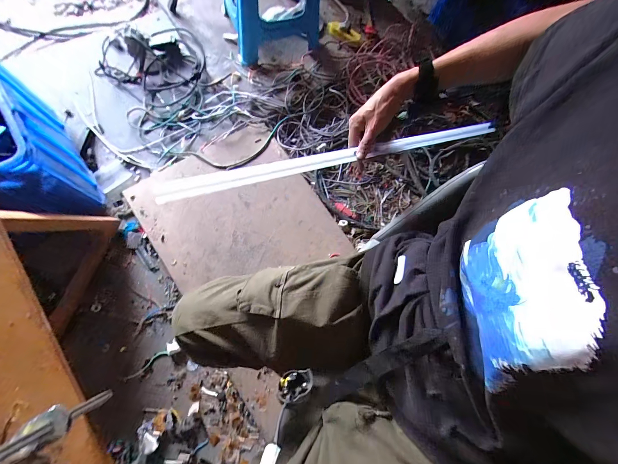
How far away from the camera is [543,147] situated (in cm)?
28.1

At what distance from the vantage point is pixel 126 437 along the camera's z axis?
0.835 m

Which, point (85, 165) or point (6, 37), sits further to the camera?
point (6, 37)

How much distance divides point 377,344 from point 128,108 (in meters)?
1.356

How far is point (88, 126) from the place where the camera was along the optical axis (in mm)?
1140

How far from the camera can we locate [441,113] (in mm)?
576

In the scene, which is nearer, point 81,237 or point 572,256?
point 572,256

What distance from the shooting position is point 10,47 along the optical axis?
1.289 meters

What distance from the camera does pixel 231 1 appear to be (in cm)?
120.5

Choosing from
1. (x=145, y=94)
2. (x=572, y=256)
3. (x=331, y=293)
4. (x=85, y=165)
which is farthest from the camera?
(x=145, y=94)

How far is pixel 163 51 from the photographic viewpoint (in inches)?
48.47

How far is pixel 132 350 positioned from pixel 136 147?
772 millimetres

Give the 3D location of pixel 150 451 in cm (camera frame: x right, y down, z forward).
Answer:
(-47.1, 65.2, 83.2)

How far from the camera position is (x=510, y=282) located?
267 mm

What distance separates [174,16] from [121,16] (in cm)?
35.6

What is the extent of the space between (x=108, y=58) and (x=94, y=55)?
0.066 m

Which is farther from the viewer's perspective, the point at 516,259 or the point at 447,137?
the point at 447,137

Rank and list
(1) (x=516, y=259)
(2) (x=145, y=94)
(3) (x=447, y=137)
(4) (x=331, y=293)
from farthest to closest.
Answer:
(2) (x=145, y=94), (3) (x=447, y=137), (4) (x=331, y=293), (1) (x=516, y=259)

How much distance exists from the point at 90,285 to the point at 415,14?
207.6cm

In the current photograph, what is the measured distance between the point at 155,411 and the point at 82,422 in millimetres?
762

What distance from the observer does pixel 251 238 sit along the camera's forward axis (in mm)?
1040

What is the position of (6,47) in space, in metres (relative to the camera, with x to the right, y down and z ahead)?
(-1.390, -0.849, 1.286)

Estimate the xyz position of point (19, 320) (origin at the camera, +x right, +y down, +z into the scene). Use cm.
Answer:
(-29.6, 9.0, 28.6)
